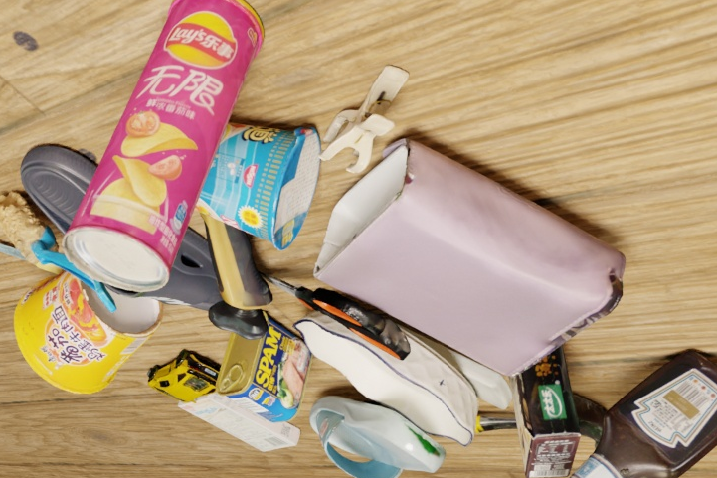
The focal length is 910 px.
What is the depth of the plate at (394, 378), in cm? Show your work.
Edge pixels: (295, 322), (475, 426)
Real size across the view ≈ 20.8 cm
Size in the image = √((475 − 295)² + (426 − 322)²) = 208 px
Depth = focal length × real size ÷ size in the image = 910 × 20.8 ÷ 208 = 91.0 cm
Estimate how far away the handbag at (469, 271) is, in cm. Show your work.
Edge pixels: (344, 194), (593, 322)
Real size across the view ≈ 22.2 cm
Size in the image = √((593 − 344)² + (322 − 194)²) = 280 px
Depth = focal length × real size ÷ size in the image = 910 × 22.2 ÷ 280 = 72.2 cm
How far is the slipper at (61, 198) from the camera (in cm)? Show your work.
Edge pixels: (22, 159), (222, 298)
Real size across the view ≈ 24.3 cm
Size in the image = √((222 − 22)² + (298 − 159)²) = 244 px
Depth = focal length × real size ÷ size in the image = 910 × 24.3 ÷ 244 = 90.6 cm
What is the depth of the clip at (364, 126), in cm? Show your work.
Edge pixels: (390, 65), (326, 161)
Real size across the view ≈ 8.5 cm
Size in the image = √((390 − 326)² + (161 − 65)²) = 115 px
Depth = focal length × real size ÷ size in the image = 910 × 8.5 ÷ 115 = 67.3 cm
